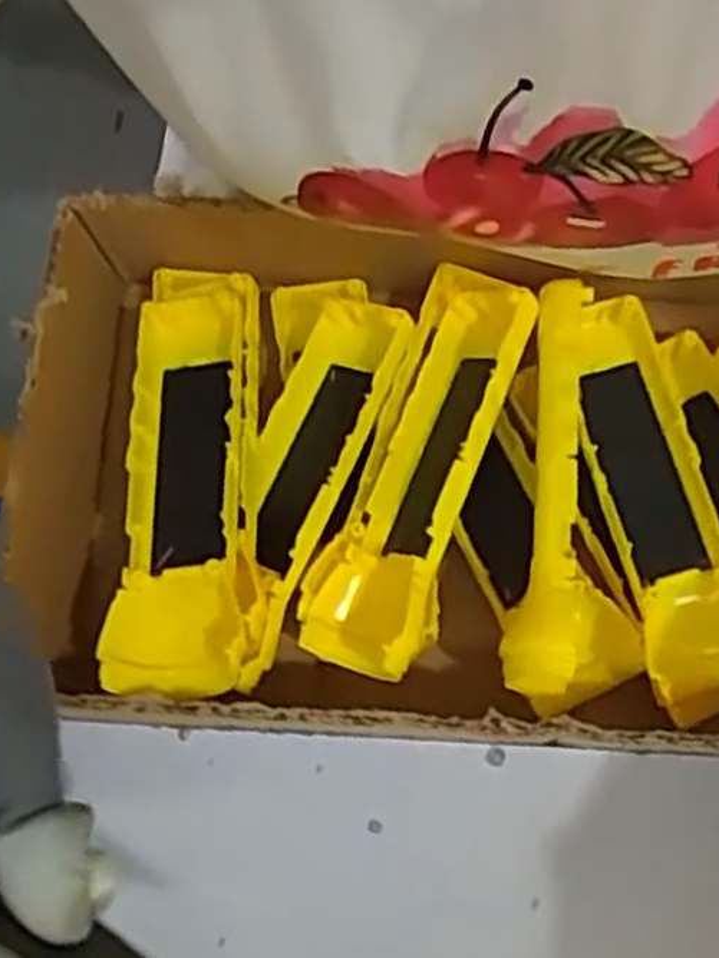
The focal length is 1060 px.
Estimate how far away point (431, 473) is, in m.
0.401
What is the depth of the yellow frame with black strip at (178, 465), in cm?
41.4
